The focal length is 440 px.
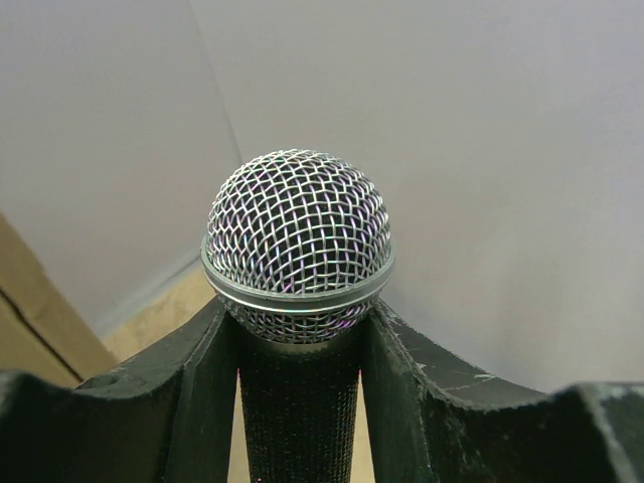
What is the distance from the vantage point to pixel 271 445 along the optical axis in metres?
0.140

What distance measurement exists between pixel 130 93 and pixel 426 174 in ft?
1.151

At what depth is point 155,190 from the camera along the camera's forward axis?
23.01 inches

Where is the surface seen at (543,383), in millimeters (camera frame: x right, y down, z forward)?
(227, 146, 453)

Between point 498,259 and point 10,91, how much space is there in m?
0.497

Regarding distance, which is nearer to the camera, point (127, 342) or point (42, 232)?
point (42, 232)

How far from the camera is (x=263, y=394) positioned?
12.6 centimetres

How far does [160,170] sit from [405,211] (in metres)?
0.329

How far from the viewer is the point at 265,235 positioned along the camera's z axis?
0.326 ft

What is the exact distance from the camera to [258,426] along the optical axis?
13.8cm

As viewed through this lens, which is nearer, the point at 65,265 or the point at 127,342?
the point at 65,265

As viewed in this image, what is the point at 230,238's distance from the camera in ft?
0.340

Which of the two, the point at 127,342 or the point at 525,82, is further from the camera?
the point at 127,342

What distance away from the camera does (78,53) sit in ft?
1.454

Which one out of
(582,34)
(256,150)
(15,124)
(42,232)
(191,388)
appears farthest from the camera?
(256,150)

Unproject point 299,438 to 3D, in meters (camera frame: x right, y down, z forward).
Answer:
(-0.007, 0.061, 0.134)

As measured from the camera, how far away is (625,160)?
260 millimetres

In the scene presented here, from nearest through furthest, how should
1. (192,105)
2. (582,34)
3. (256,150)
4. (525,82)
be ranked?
(582,34), (525,82), (192,105), (256,150)

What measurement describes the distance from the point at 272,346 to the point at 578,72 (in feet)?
0.795

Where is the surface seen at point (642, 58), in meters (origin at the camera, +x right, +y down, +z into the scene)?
(0.160, -0.091, 0.224)

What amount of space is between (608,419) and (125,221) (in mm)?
612

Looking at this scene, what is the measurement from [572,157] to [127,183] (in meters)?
0.489

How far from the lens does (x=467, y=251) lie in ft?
1.413
